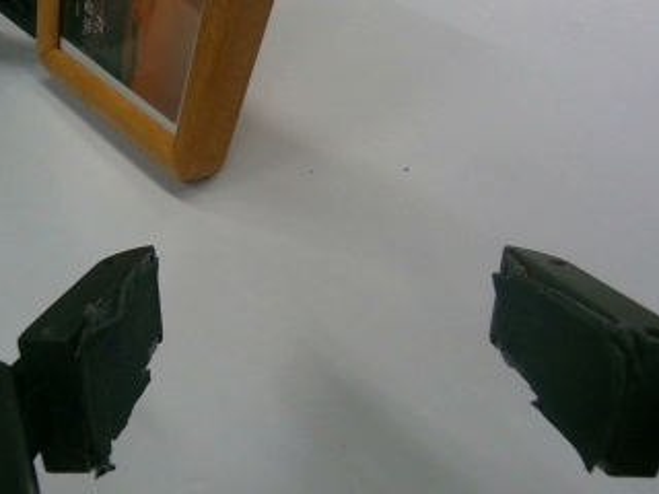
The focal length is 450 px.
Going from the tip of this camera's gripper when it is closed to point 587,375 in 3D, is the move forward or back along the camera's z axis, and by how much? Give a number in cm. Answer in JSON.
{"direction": "back", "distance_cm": 3.7}

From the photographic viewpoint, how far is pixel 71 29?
19.6cm

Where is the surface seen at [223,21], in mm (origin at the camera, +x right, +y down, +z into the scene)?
(-36, -76, 148)

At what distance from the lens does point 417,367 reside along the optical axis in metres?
0.15

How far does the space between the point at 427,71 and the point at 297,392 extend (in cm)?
19.6

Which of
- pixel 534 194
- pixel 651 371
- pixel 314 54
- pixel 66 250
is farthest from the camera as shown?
pixel 314 54

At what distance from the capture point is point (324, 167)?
203 millimetres

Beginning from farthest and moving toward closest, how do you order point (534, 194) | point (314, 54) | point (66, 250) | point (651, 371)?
1. point (314, 54)
2. point (534, 194)
3. point (66, 250)
4. point (651, 371)

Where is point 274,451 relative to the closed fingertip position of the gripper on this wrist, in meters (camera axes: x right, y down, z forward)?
(-0.014, 0.055, 0.019)

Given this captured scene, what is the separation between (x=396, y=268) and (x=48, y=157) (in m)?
0.16

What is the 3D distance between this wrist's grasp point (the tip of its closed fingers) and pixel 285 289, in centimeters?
5.4

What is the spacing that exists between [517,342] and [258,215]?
0.382 feet

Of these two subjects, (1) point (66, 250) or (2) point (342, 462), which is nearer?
(2) point (342, 462)

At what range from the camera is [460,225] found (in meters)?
0.19

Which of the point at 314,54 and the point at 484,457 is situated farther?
the point at 314,54

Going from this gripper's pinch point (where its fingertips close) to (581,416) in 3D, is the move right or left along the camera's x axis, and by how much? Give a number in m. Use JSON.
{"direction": "right", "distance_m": 0.043}

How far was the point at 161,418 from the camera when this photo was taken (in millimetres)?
133

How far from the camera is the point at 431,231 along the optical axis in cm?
18.8

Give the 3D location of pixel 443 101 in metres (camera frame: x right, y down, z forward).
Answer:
(0.059, -0.076, 0.241)

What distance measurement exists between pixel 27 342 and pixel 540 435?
0.478 feet

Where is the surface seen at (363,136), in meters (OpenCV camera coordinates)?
(0.016, -0.053, 0.218)

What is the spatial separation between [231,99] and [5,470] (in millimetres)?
145

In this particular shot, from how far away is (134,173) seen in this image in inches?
7.39

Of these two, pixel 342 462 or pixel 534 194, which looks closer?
pixel 342 462

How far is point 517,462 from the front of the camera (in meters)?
0.14

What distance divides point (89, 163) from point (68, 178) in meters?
0.01

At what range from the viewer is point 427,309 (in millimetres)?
167
